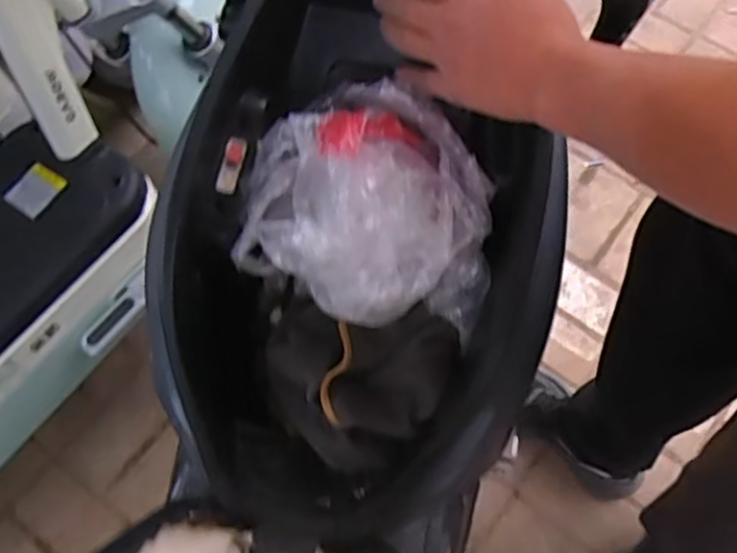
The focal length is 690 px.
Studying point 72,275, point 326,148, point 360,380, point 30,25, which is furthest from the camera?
point 72,275

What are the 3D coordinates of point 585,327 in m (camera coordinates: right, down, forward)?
(0.363, 0.086, 1.152)

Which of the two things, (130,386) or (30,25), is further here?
(130,386)

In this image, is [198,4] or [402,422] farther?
[198,4]

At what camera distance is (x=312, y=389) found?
1.699ft

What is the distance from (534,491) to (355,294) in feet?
2.336

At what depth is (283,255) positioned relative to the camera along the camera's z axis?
46.9 centimetres

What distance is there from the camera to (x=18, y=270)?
84.6cm

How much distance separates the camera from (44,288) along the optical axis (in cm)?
84.5

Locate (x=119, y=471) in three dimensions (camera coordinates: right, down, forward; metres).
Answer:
(-0.380, 0.298, 1.053)

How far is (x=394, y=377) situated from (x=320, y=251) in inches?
5.07

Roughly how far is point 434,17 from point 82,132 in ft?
1.926

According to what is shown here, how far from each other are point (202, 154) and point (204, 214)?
0.140 ft

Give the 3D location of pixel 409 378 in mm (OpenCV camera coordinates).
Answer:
(31, 78, 528)

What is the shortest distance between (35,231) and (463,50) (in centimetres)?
64.8

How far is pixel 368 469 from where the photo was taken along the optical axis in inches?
21.39

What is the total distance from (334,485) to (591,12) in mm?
1173

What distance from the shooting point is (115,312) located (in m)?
0.900

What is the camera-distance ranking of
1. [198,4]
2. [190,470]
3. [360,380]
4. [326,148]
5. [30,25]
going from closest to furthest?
[326,148], [360,380], [190,470], [30,25], [198,4]

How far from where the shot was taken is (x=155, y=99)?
100.2cm

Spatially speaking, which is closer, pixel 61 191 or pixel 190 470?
pixel 190 470

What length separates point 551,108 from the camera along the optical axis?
0.408 meters

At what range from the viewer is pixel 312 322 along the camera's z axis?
0.535 meters
